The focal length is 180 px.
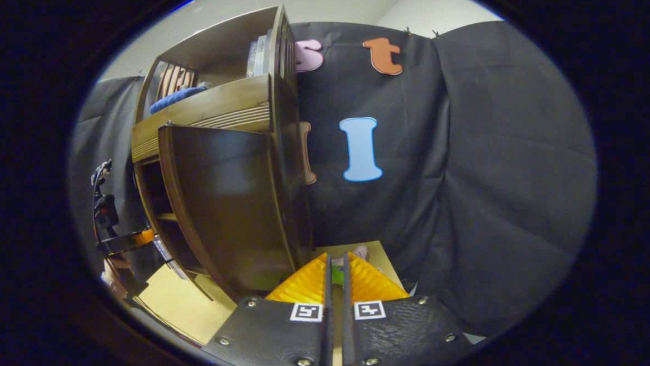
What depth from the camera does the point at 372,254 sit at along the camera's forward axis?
72.7cm

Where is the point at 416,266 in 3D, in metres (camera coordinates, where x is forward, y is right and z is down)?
(0.933, 0.595, 0.625)

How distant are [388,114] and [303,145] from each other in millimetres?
399

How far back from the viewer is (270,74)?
0.297m

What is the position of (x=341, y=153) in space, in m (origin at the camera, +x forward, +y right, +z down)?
(0.723, 0.070, -0.137)

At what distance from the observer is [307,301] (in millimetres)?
76

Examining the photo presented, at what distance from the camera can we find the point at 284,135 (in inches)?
15.48

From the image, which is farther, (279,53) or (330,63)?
(330,63)

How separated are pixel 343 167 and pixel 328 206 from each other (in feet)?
0.676

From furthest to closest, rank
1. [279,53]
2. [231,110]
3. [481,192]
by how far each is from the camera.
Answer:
1. [481,192]
2. [279,53]
3. [231,110]

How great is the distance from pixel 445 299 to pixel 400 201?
0.882 meters

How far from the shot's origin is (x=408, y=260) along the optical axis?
91.3 centimetres

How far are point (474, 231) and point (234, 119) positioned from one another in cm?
100.4

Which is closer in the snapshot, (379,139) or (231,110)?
(231,110)

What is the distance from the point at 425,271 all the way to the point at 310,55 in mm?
1551

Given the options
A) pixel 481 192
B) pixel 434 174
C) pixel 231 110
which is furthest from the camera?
pixel 434 174

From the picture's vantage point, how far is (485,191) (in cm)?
51.4

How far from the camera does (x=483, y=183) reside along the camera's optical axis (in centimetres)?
52.1

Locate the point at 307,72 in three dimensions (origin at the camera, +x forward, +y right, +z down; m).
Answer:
(0.624, -0.084, -0.539)

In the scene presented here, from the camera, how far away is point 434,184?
773mm

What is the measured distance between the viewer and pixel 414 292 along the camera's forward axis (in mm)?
977

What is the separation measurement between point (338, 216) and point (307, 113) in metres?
0.531

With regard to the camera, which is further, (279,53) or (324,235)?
(324,235)
